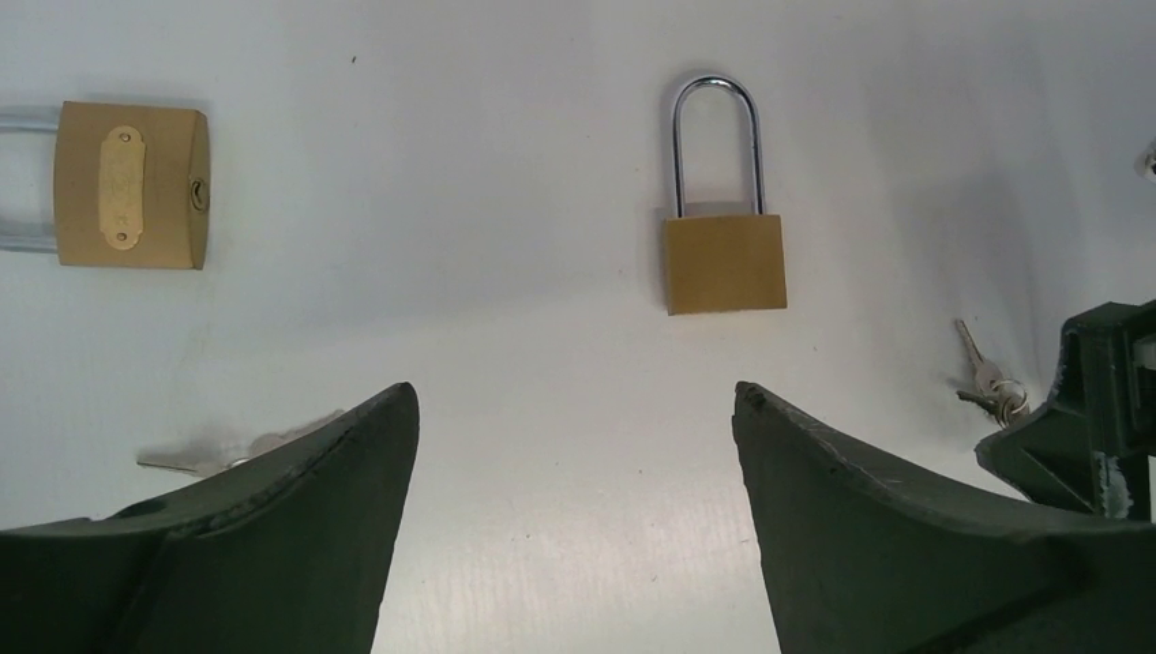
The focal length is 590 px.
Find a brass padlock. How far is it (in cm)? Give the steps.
Location: (724, 248)
Edge pixels: (714, 75), (727, 310)
Apparent size = sqrt((727 - 714)**2 + (310 - 75)**2) = 235 px
Actual size ~ 11.7 cm
Depth = focal length * actual size / apparent size = 590 * 11.7 / 235 = 29.4 cm
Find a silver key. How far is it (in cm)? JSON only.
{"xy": [989, 375], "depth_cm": 30.5}
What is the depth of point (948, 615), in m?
0.06
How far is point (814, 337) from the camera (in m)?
0.29
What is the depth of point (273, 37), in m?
0.26
